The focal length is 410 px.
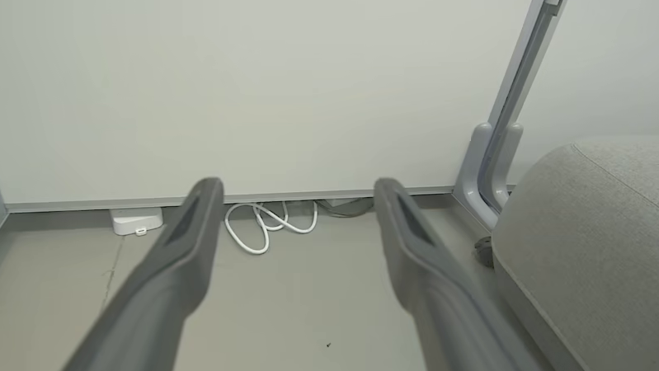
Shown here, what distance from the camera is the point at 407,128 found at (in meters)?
0.816

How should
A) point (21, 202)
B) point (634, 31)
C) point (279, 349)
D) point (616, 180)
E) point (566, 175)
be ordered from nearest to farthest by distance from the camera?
point (616, 180) → point (566, 175) → point (279, 349) → point (21, 202) → point (634, 31)

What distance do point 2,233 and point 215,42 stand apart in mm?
557

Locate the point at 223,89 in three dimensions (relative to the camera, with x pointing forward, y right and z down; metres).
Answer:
(0.670, -0.179, -0.164)

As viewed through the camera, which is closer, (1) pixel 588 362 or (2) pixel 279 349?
(1) pixel 588 362

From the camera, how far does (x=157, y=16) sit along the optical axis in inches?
22.78

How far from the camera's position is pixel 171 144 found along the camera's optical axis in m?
0.704

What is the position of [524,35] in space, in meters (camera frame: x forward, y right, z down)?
(0.763, 0.372, -0.286)

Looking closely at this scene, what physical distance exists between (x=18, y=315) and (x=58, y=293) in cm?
6.1

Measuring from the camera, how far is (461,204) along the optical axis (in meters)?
0.937

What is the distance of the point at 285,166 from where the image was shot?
793 millimetres

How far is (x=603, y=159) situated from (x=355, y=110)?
1.302 ft

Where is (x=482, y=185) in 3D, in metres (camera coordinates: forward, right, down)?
(0.953, 0.356, -0.003)

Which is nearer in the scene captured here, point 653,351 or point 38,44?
point 653,351

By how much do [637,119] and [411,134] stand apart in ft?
1.900

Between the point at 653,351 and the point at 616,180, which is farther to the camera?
the point at 616,180

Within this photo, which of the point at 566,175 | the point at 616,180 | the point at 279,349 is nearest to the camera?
the point at 616,180

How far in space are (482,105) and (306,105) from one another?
1.217 feet

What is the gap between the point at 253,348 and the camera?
2.042 feet

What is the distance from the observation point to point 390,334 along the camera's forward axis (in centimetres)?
68.1

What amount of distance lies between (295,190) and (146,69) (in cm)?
36.5

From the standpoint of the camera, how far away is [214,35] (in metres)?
0.615

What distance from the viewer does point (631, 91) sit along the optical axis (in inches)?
35.51
